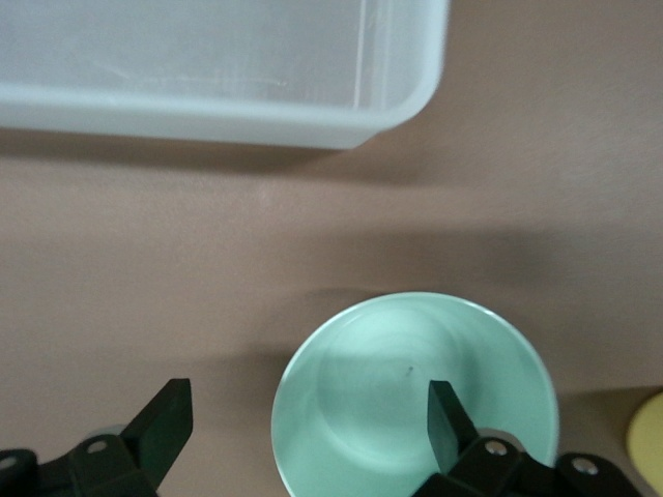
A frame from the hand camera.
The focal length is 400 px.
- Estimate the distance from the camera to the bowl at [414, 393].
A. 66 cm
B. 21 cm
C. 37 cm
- B
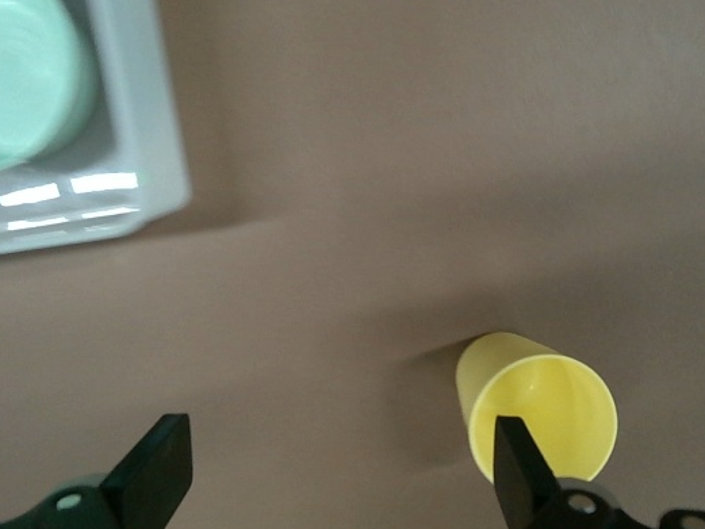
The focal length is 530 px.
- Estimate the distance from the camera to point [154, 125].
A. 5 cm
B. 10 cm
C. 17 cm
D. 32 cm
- D
